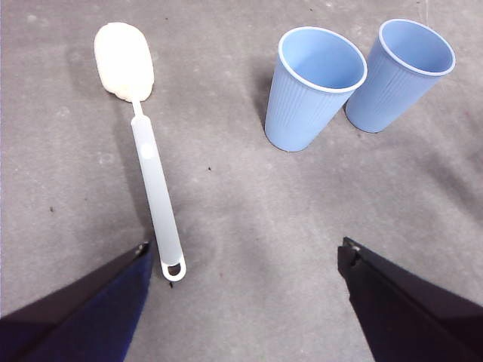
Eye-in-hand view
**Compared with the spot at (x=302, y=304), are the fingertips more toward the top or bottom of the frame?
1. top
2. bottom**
1.

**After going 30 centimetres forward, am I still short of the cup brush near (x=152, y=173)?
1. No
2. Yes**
1.

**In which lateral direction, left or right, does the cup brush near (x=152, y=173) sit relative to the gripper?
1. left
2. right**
1.

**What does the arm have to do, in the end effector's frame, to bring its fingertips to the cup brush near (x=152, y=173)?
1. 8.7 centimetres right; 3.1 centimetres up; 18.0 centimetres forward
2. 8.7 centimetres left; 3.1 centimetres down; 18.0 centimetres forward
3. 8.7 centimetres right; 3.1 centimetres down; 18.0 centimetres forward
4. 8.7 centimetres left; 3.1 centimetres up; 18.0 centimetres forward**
2.

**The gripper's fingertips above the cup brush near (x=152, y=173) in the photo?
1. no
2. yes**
1.

